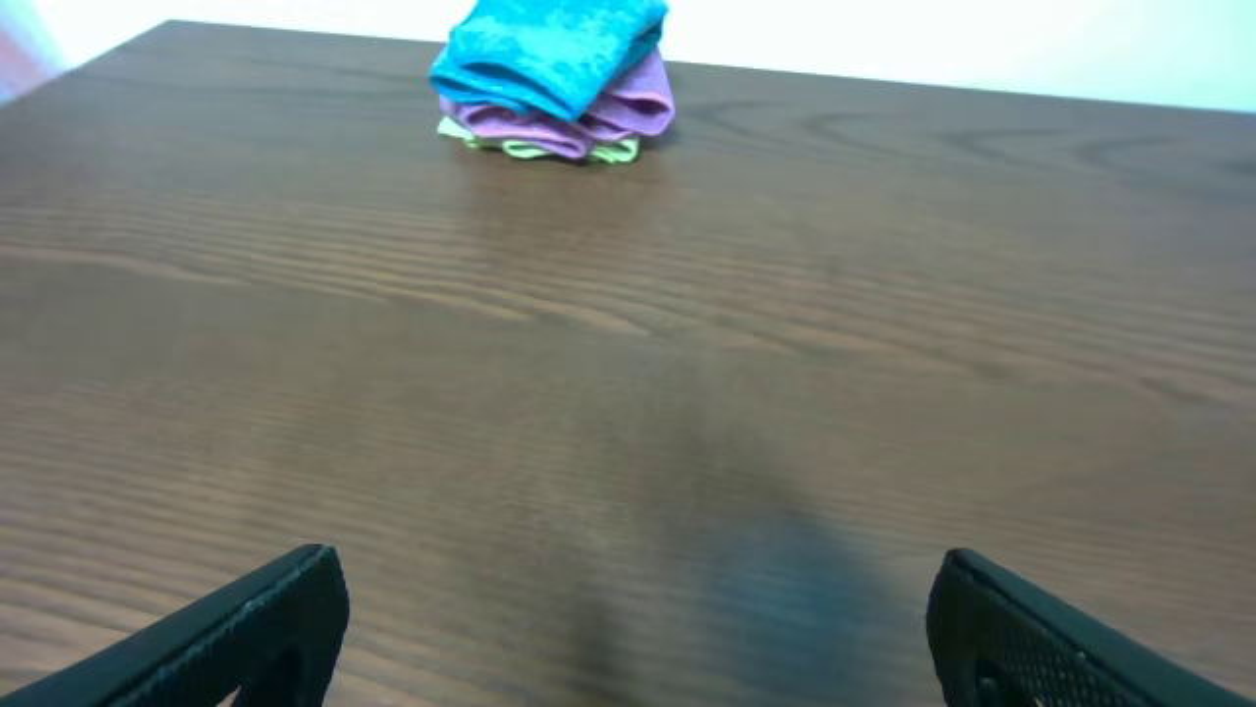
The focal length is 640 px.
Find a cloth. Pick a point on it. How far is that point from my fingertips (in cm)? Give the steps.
Where the fingertips would meet: at (626, 580), depth ~ 9.5 cm
Cloth: at (534, 55), depth ~ 38.3 cm
Forward = object depth - fingertip depth = 38.3 - 9.5 = 28.8 cm
Right of the fingertips ~ -5.8 cm
Down from the fingertips ~ -21.4 cm
Straight-line distance = sqrt(forward**2 + right**2 + down**2) = sqrt(28.8**2 + (-5.8)**2 + (-21.4)**2) = 36.3 cm
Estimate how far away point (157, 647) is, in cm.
6.3
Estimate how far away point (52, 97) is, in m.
0.488
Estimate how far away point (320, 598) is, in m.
0.089
